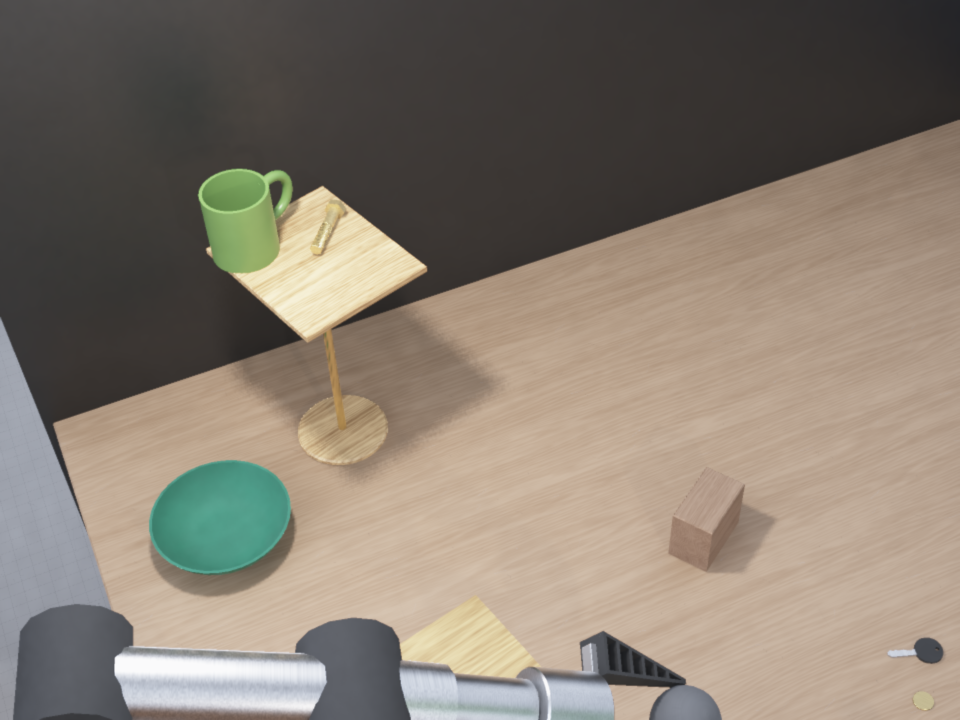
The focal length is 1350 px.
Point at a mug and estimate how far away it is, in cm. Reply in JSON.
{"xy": [247, 228], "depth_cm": 129.8}
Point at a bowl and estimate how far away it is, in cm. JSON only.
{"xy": [220, 517], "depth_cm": 145.7}
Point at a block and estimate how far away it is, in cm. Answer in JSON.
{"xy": [706, 519], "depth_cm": 135.7}
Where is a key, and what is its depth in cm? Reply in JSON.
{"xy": [922, 651], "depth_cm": 131.7}
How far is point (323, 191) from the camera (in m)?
1.422
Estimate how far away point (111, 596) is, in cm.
139.6
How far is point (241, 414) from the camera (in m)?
1.565
